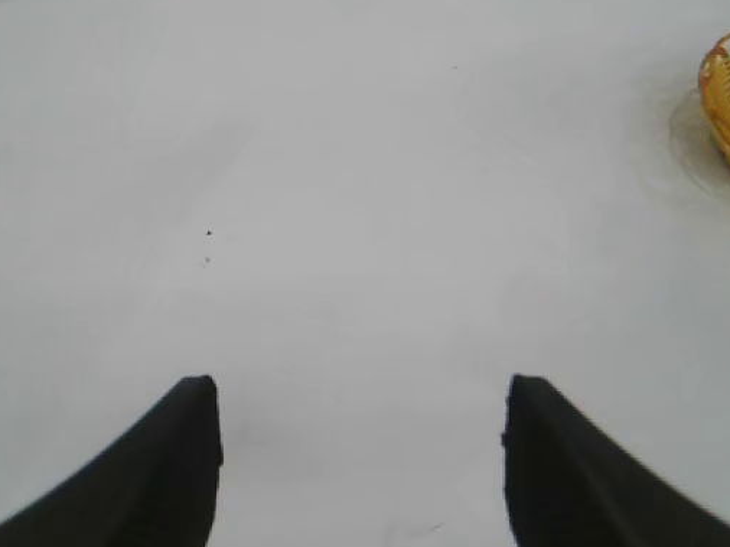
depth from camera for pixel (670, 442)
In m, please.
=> about 0.354 m
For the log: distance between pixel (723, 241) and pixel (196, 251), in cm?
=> about 29.8 cm
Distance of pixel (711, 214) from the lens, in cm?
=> about 43.1 cm
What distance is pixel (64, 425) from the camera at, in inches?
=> about 14.6 in
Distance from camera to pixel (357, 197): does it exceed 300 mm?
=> yes
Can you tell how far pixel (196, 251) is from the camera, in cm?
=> about 42.9 cm
